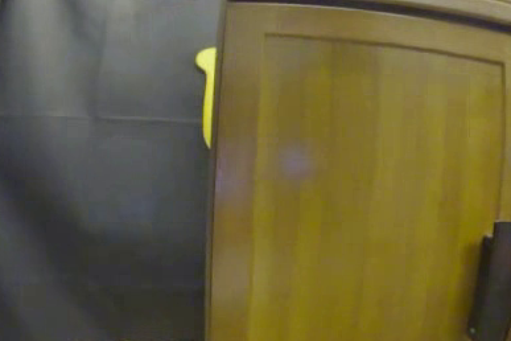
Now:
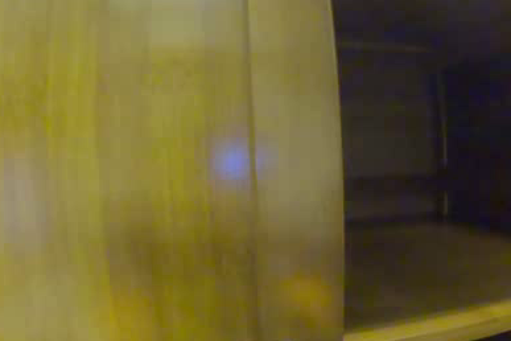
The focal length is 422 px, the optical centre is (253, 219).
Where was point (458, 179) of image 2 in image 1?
out of view
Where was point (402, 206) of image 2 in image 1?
hidden
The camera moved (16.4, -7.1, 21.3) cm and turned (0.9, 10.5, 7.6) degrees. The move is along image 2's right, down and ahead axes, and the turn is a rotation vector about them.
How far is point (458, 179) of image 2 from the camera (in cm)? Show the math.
In image 1: out of view, so can't triangulate
Estimated depth ≈ 52.1 cm
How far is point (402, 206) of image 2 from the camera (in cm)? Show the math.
In image 1: hidden, so can't triangulate
Estimated depth ≈ 55.6 cm
